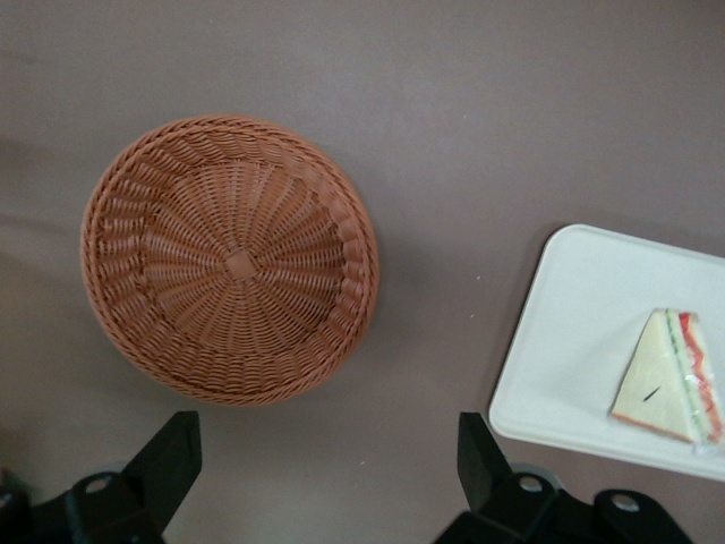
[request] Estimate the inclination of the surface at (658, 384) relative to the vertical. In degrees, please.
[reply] About 4 deg.
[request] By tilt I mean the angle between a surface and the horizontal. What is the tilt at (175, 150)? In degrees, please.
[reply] About 57 deg.
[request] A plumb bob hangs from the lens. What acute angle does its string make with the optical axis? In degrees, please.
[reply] About 14 deg.
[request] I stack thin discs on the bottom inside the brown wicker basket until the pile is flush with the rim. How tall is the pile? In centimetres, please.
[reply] About 4.5 centimeters.
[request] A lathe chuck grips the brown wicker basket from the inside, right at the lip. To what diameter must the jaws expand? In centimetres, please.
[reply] About 27.2 centimeters.
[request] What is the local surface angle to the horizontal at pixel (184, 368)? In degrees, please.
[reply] About 64 deg.
